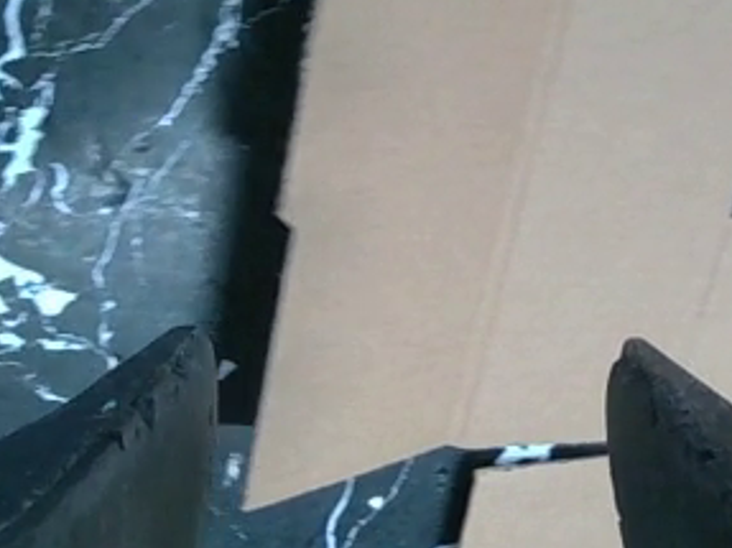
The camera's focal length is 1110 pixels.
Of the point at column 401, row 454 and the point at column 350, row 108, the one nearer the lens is the point at column 350, row 108.
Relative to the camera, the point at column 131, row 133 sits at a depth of 19.8 cm.
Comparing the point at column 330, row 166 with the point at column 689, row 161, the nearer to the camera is the point at column 330, row 166.
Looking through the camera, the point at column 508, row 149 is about 22.9 cm away.
